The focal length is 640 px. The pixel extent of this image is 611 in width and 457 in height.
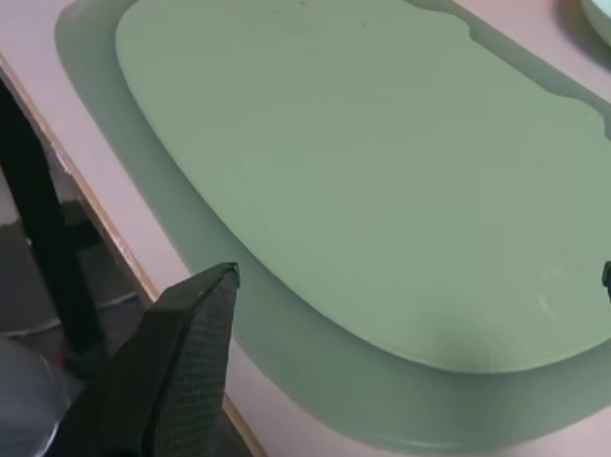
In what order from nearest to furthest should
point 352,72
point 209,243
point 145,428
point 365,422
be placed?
1. point 145,428
2. point 365,422
3. point 209,243
4. point 352,72

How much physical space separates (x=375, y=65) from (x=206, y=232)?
0.452 ft

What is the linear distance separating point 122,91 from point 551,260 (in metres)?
0.199

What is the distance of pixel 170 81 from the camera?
300 millimetres

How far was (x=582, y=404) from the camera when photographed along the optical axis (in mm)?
188

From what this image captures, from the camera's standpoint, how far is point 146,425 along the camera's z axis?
0.270ft

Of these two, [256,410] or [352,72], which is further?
[352,72]

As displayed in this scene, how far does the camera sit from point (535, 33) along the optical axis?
1.161 ft

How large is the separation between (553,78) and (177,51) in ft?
0.621

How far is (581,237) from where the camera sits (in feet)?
0.783

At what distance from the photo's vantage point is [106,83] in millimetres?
299

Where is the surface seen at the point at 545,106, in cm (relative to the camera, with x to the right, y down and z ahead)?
(11.7, -6.0, 30.2)

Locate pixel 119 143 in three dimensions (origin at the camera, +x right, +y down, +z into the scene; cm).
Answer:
(-7.5, -3.5, 26.9)

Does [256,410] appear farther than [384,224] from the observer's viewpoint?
No

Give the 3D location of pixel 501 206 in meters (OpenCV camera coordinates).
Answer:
(0.079, -0.009, 0.249)

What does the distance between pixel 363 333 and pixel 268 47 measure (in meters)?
0.178

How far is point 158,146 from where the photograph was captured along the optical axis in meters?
0.268

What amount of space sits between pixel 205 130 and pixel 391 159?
8.0 cm

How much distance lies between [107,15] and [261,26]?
80mm

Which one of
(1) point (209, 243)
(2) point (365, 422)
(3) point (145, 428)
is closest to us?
(3) point (145, 428)

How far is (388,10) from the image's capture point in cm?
36.2

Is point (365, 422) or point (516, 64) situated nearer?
point (365, 422)

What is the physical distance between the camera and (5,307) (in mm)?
1351
